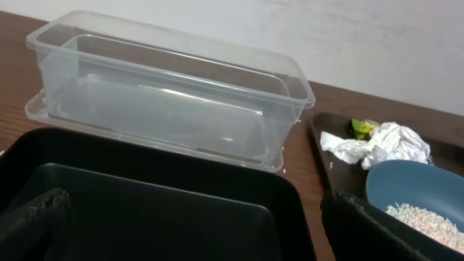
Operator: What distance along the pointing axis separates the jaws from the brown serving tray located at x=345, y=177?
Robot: It's 22.0 cm.
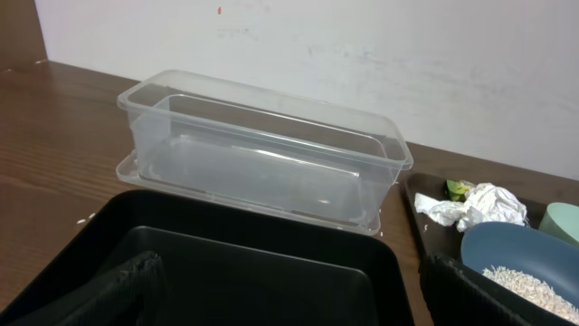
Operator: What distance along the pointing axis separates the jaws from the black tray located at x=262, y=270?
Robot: It's 13.6 cm.
